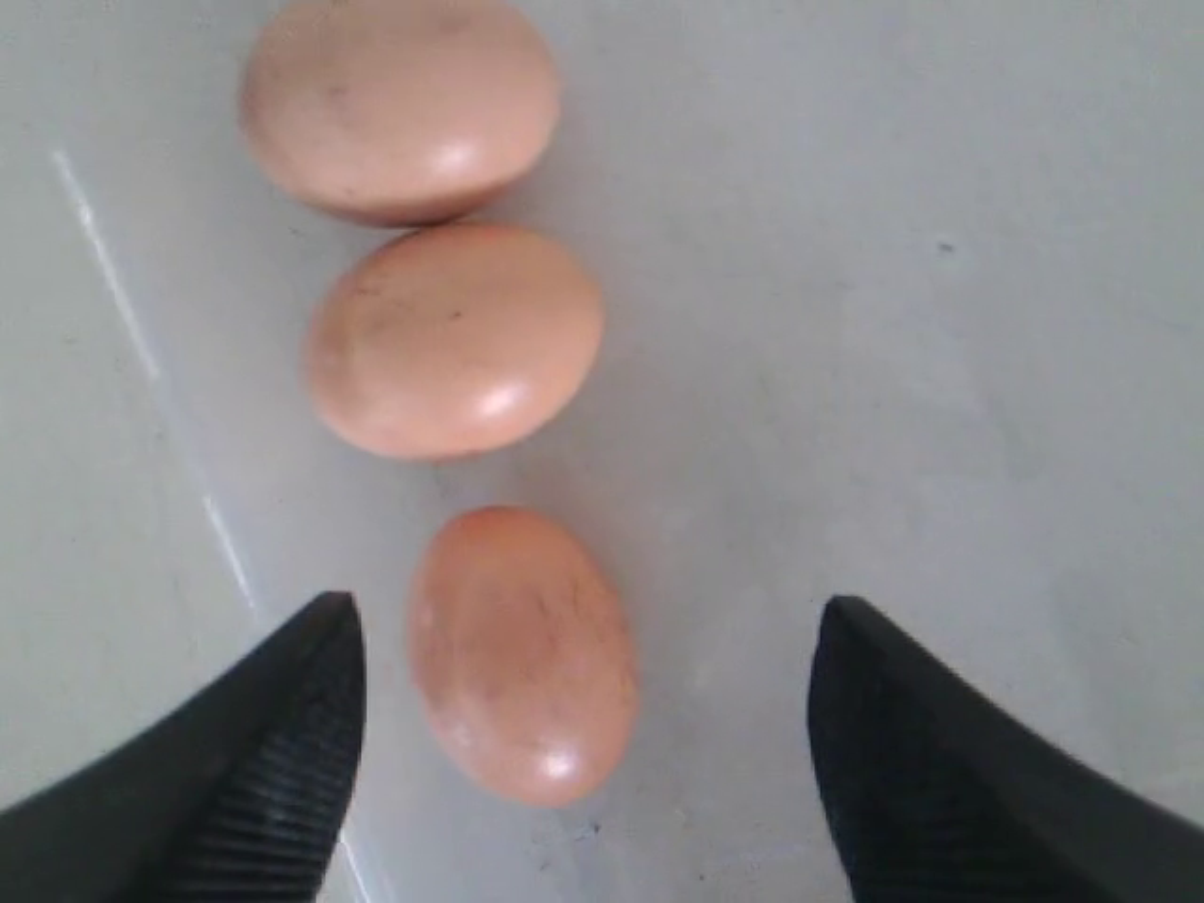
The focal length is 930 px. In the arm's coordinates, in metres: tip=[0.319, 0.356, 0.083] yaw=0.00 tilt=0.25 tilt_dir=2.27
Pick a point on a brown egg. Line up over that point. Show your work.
Brown egg: pixel (520, 640)
Where the gripper would land: (645, 510)
Offset right in the image ≈ -0.017 m
Offset up in the image ≈ -0.013 m
Image right, in the arm's axes = (cos(yaw), sin(yaw)) = (cos(0.00), sin(0.00)) = (1.000, 0.000)
Image up, in the arm's axes = (-sin(yaw), cos(yaw)) = (0.000, 1.000)
Move = offset right × image right + offset up × image up = -0.017 × (1.000, 0.000) + (-0.013) × (0.000, 1.000) = (-0.017, -0.013) m
Target = tip + move = (0.319, 0.356) + (-0.017, -0.013) = (0.302, 0.343) m
Length of the move = √((-0.017)² + (-0.013)²) = 0.021 m
Lined up before the move (within 0.02 m)? 0.021 ≥ 0.02, so no
